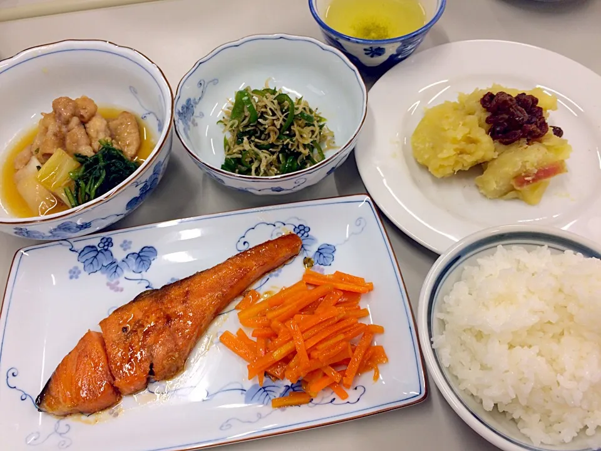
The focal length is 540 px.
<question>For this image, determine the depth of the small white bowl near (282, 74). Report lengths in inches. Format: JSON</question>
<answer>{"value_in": 14.9}</answer>
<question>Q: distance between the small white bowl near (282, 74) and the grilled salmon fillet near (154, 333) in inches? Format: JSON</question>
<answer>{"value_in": 7.8}</answer>
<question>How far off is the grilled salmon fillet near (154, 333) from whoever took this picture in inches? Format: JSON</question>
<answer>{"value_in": 11.2}</answer>
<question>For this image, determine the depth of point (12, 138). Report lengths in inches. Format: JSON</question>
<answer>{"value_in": 14.0}</answer>
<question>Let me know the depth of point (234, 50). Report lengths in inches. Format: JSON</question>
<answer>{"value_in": 14.2}</answer>
